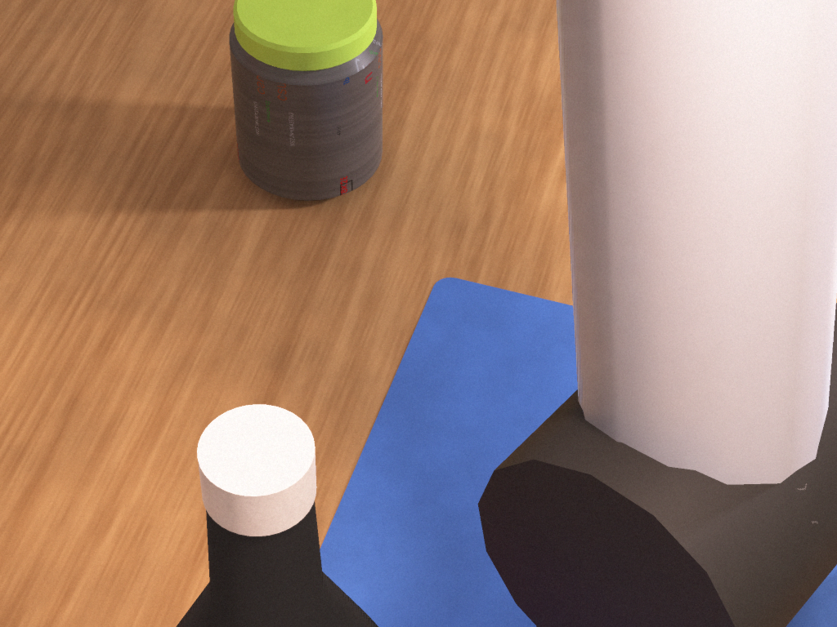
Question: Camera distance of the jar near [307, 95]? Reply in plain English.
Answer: The camera is 0.889 meters from the jar near [307, 95].

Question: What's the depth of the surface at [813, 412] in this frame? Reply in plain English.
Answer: 0.522 meters or so.

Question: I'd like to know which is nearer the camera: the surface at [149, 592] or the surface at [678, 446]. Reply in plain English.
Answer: The surface at [678, 446] is closest.

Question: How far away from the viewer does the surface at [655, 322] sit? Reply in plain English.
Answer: Estimated at 0.484 meters.

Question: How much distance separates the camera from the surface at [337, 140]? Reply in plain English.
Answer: Roughly 0.916 meters.

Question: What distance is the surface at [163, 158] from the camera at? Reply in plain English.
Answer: The surface at [163, 158] sits about 0.972 meters away.

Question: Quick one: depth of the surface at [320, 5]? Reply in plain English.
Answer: Estimated at 0.897 meters.

